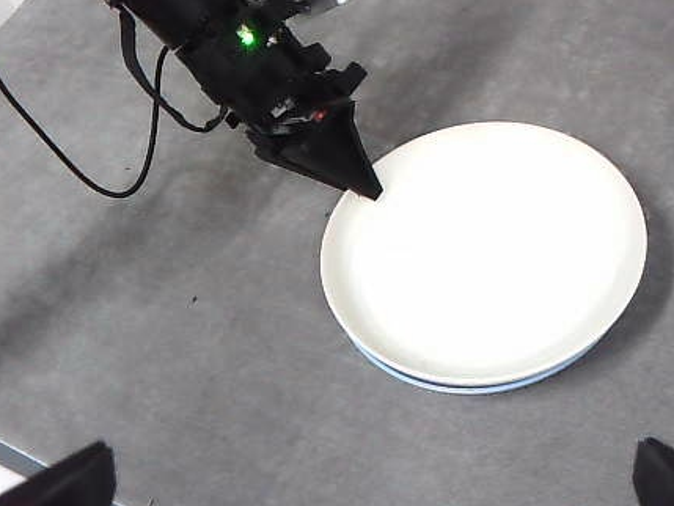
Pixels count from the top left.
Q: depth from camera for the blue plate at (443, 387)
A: 425 mm.
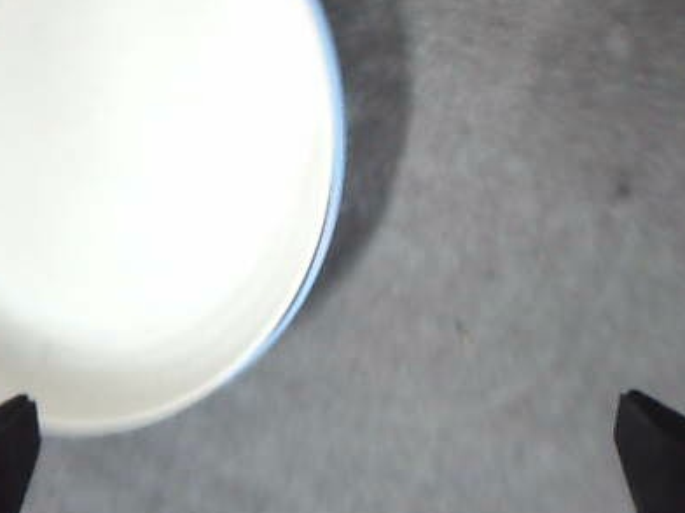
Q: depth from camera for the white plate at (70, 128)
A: 283 mm.
